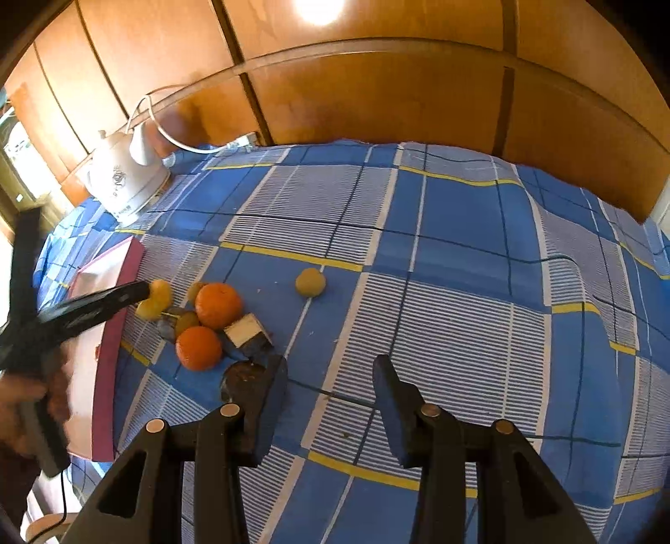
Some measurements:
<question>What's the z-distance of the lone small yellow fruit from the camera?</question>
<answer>21.0 centimetres.</answer>
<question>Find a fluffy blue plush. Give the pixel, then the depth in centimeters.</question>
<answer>Can't see any fluffy blue plush.</answer>
